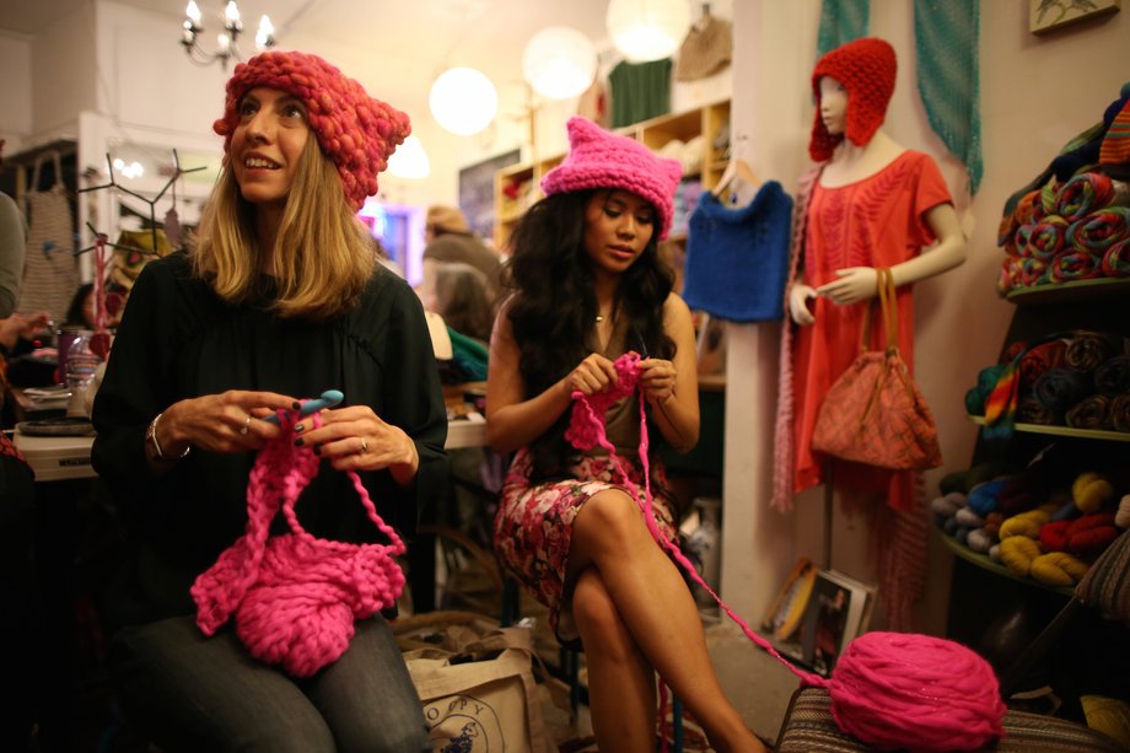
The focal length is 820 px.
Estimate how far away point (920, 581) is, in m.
2.03
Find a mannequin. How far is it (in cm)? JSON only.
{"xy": [848, 252], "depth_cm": 197.0}
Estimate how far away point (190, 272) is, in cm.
126.5
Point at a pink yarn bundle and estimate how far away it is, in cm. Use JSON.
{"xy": [295, 569], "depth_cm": 114.0}
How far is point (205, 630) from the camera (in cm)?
110.7
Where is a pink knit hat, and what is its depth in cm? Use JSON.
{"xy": [328, 114], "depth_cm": 125.1}
